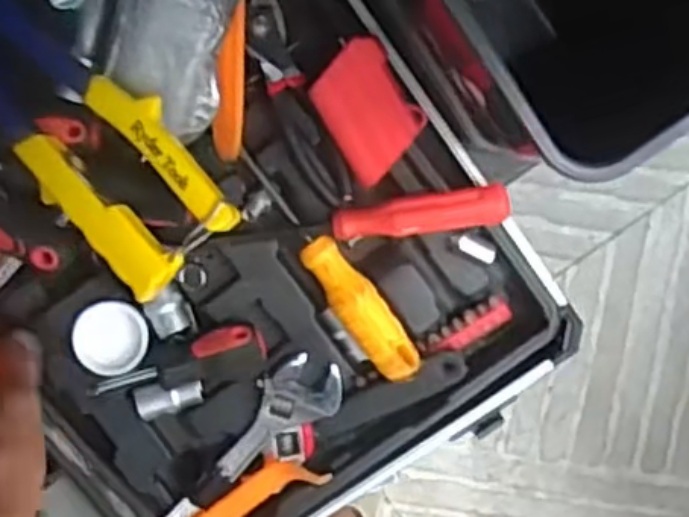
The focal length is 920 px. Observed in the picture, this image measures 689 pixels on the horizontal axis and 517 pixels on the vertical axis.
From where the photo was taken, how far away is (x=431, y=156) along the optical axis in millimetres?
507

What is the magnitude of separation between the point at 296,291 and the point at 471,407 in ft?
0.384

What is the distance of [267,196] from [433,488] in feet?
1.633

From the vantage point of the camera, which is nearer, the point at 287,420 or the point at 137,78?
the point at 137,78

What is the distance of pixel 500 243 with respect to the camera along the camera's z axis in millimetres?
513

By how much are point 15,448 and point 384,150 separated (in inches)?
9.39

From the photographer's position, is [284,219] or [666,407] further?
[666,407]

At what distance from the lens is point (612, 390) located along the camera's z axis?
2.993ft

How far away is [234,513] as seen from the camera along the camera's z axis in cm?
52.8

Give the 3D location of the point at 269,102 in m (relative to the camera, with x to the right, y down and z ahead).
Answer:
(-0.042, -0.086, 0.506)

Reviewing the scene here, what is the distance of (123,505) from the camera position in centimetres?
51.9

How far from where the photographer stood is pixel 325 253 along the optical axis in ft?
1.659

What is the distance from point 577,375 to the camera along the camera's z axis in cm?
91.0

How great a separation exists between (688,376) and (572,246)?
17.0cm

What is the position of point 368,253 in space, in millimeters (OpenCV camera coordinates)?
(12, -3, 525)

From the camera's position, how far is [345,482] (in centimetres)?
51.6

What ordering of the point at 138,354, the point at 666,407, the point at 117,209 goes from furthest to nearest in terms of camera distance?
the point at 666,407
the point at 138,354
the point at 117,209

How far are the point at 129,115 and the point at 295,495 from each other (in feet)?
0.767

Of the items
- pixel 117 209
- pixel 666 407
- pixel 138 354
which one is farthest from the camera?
pixel 666 407

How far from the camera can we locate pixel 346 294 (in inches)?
19.66

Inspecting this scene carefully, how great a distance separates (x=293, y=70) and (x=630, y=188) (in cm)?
48.8

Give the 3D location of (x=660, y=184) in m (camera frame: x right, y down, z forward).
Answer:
(0.293, -0.070, 0.896)

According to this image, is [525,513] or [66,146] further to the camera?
[525,513]
